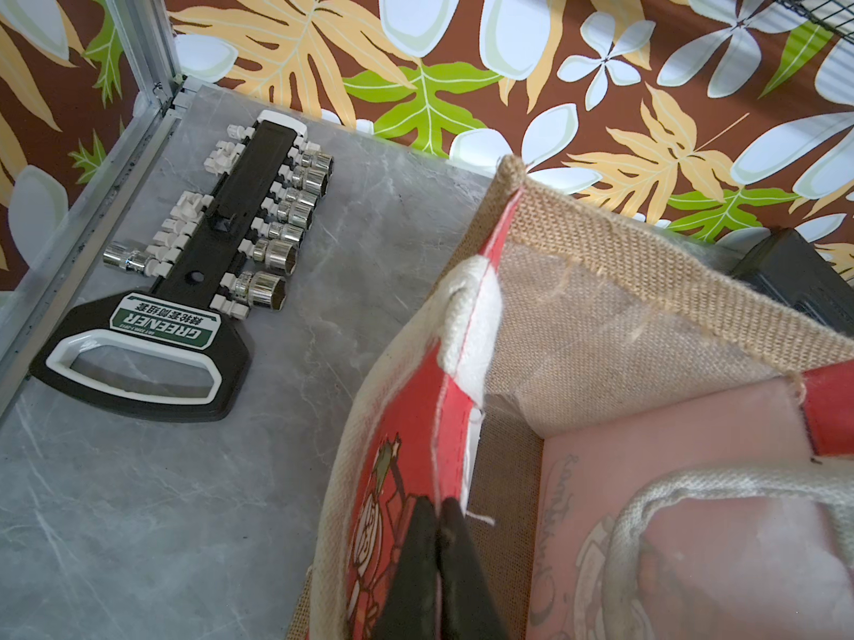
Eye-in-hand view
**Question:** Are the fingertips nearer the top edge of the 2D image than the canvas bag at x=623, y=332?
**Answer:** No

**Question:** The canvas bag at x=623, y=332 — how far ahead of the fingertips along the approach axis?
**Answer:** About 4.0in

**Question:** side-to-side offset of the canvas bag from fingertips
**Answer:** 3.9in right

